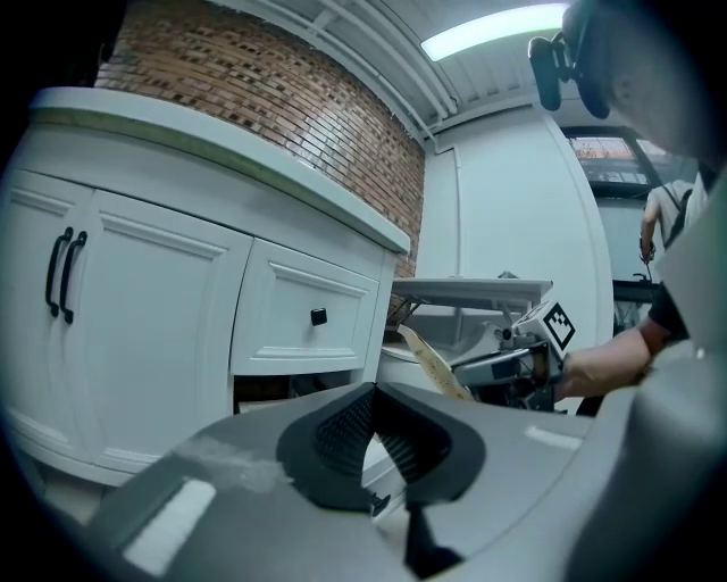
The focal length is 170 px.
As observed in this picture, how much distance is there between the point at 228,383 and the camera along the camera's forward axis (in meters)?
0.214

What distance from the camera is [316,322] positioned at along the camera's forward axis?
0.300m

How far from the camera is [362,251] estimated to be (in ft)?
1.273

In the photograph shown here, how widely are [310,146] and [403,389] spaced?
1.068m

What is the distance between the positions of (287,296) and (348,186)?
2.798 ft

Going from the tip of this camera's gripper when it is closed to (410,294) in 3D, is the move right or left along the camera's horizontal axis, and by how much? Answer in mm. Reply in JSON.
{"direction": "right", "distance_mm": 211}

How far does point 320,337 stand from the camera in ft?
1.070

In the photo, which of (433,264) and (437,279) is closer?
(437,279)

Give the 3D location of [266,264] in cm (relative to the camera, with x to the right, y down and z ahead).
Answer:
(-15.9, -4.7, 25.0)

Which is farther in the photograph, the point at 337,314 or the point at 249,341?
the point at 337,314

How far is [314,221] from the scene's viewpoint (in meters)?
0.302

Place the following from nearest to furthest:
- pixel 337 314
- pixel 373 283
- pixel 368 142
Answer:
pixel 337 314, pixel 373 283, pixel 368 142

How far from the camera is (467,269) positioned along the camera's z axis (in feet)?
3.474

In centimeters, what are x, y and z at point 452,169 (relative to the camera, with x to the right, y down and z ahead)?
(76.2, -109.3, 123.0)

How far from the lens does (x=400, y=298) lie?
1.092 meters

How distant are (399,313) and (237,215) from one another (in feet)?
3.328

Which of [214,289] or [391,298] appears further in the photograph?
[391,298]

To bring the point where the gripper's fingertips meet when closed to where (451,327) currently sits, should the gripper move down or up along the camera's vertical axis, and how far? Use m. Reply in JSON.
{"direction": "down", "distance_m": 0.172}

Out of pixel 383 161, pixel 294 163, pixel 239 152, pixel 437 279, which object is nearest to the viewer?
pixel 239 152

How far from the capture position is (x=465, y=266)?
1070 mm

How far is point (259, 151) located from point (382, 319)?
42.6 cm

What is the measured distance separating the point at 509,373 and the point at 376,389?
179 millimetres

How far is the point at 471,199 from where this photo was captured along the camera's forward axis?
1.090 meters

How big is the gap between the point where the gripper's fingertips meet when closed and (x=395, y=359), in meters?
0.656

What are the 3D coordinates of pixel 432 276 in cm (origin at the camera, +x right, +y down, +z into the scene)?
(49.2, -12.5, 123.0)

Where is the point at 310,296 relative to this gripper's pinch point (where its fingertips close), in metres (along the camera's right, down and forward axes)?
(-0.110, -0.048, 0.197)

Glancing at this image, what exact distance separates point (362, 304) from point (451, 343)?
88.8cm
